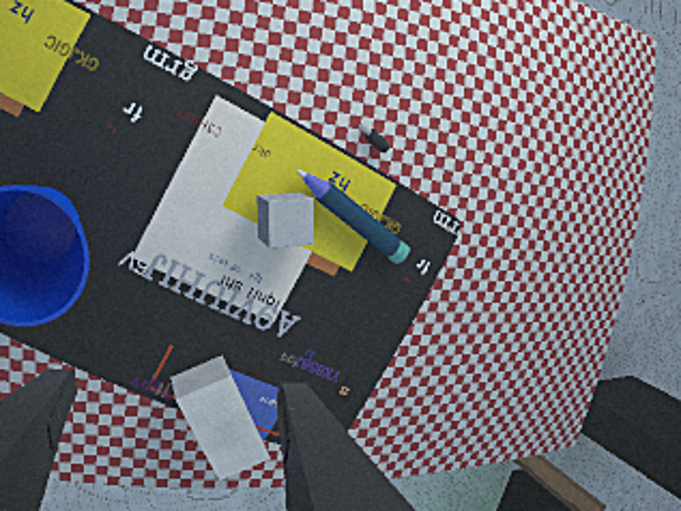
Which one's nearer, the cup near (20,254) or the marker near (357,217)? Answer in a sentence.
It's the cup.
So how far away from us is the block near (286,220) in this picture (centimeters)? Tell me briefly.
40.9 centimetres or so.
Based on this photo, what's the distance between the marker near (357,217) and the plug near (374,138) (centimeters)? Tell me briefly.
About 6.7 centimetres, straight-line.
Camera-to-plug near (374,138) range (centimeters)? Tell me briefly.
Approximately 45.0 centimetres.
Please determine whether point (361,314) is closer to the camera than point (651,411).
Yes.
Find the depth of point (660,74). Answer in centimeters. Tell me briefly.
Roughly 157.1 centimetres.
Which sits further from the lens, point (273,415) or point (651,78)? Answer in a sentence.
Point (651,78) is further.
